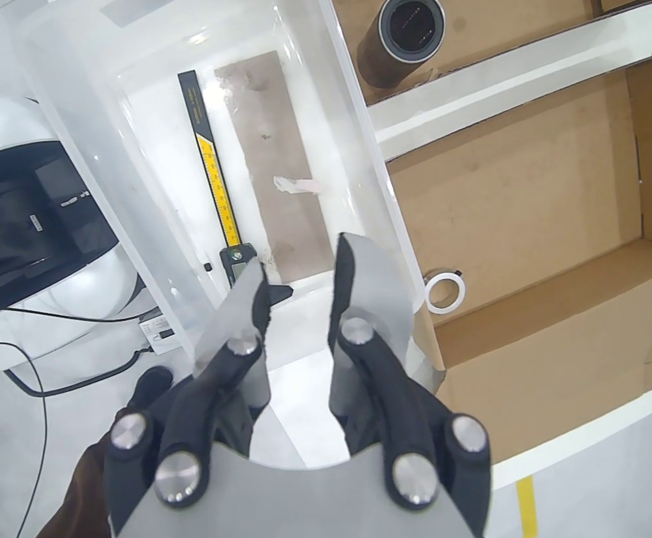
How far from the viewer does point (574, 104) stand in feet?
1.065

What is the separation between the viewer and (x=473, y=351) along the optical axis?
330 mm

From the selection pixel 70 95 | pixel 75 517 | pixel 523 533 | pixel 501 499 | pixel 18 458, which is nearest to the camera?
pixel 70 95

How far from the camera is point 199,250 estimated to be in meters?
0.312

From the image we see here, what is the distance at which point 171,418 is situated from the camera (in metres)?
0.066

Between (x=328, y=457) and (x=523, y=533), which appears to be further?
(x=523, y=533)

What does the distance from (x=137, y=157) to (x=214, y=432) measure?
0.975 feet

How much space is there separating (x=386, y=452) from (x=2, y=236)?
0.966 meters

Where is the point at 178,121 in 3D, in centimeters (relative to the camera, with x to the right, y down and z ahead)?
(-13.5, -13.7, 27.5)

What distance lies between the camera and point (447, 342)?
13.86 inches

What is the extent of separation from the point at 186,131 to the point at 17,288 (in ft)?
2.313

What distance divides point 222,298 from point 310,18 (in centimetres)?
26.1

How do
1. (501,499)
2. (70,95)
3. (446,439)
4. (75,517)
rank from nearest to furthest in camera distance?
1. (446,439)
2. (70,95)
3. (75,517)
4. (501,499)

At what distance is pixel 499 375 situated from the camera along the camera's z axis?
0.350 m

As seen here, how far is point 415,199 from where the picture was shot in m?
0.331

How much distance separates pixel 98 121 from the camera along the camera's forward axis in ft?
0.787

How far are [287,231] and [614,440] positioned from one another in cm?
233.0

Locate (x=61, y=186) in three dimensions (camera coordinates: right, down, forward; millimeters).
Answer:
(-611, -191, 656)

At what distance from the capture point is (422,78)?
11.68 inches

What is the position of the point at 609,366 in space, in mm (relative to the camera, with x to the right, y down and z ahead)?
(373, 128, 414)

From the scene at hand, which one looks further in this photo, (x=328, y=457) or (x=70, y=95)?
(x=328, y=457)

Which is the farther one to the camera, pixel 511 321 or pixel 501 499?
pixel 501 499

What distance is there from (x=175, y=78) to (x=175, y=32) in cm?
3.7
